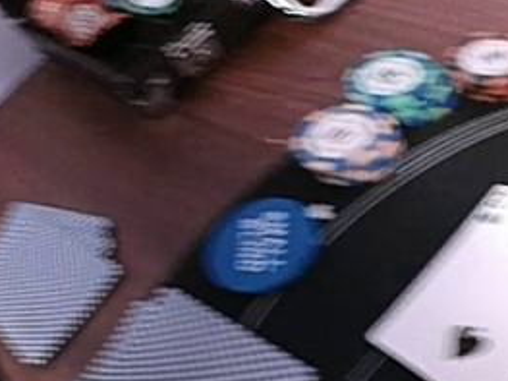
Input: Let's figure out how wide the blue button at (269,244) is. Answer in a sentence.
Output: That'd be about 0.048 m.
